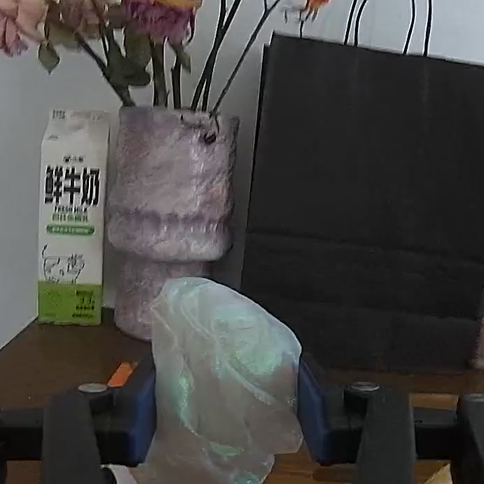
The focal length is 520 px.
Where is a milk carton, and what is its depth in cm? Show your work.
Location: (71, 216)
Edge pixels: (68, 324), (76, 110)
Apparent size = √((76 - 68)² + (324 - 110)²) = 214 px
Actual size ≈ 23.6 cm
Distance = focal length × actual size / apparent size = 520 × 23.6 / 214 = 57.3 cm
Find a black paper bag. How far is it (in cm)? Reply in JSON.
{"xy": [375, 216], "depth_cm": 50.2}
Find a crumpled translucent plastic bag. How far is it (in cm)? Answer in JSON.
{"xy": [221, 390], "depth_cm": 12.9}
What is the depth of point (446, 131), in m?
0.48
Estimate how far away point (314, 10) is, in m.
0.37
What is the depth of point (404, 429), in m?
0.08
